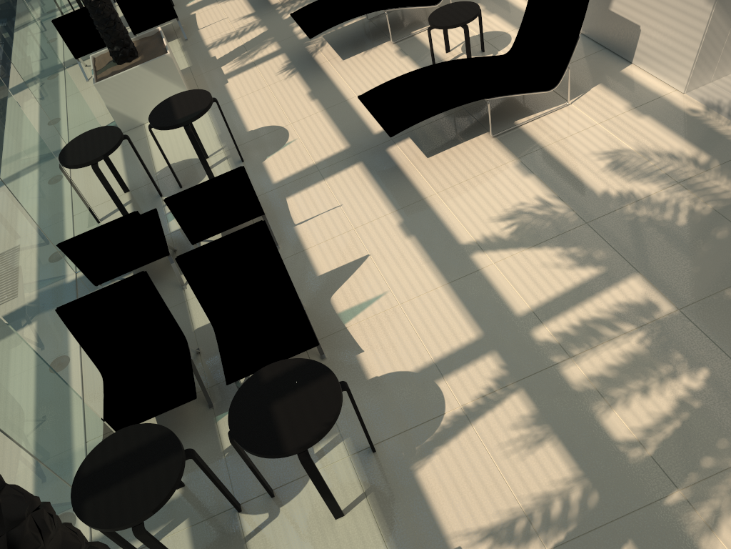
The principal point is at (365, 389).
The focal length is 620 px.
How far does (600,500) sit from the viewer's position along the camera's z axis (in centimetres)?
358

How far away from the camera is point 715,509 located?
340cm

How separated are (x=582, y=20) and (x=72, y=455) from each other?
548cm

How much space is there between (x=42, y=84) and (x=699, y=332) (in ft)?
25.3

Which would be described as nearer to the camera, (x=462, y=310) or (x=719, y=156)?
(x=462, y=310)

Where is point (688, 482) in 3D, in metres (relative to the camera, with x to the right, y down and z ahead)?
(1.83, 0.52, 3.52)

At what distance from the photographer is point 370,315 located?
493 centimetres

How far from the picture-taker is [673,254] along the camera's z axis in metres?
4.57

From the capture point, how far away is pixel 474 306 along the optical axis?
4.73 metres

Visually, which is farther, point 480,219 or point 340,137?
point 340,137

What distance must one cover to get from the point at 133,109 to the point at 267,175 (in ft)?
8.58

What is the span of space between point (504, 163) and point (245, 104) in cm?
367

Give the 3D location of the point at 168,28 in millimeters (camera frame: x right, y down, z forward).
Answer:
(-3146, -5766, 9920)

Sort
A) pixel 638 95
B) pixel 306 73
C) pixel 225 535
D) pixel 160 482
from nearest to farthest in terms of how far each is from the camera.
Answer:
pixel 160 482 < pixel 225 535 < pixel 638 95 < pixel 306 73

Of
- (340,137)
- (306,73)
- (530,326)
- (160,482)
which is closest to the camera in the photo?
(160,482)

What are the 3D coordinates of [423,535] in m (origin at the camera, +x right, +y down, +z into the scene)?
(0.35, 0.86, 3.70)

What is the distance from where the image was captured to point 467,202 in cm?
550

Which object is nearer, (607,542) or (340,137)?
(607,542)

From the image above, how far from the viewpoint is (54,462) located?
409 centimetres

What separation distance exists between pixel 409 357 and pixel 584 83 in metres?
3.74

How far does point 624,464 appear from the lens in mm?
3679

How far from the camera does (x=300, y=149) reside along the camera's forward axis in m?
6.72

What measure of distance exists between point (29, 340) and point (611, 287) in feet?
14.1
